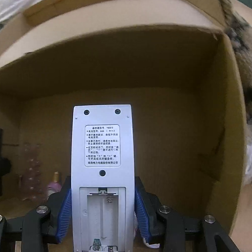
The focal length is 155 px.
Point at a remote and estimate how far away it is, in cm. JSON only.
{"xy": [103, 181], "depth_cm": 10.1}
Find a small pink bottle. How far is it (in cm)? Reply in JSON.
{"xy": [55, 186], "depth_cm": 19.9}
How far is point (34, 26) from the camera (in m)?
0.21
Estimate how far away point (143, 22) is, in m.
0.08
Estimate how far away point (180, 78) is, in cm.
13.6
